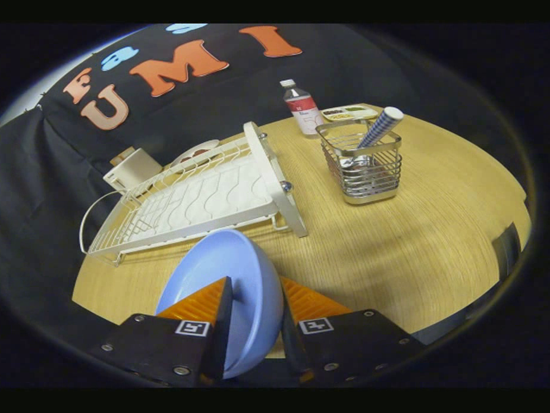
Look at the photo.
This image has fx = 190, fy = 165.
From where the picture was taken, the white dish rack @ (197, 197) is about 38.7cm away.
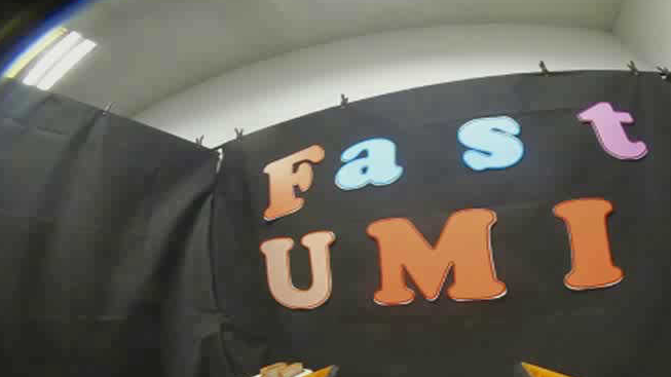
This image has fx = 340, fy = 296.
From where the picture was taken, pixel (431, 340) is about 69.1cm away.
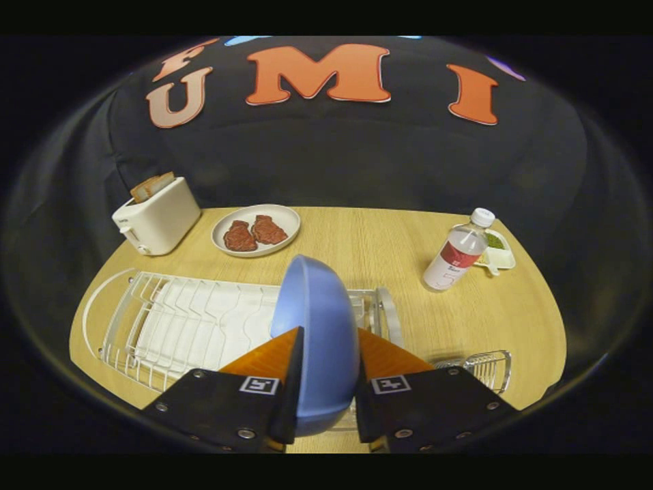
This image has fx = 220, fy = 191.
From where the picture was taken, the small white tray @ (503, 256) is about 38.8cm away.
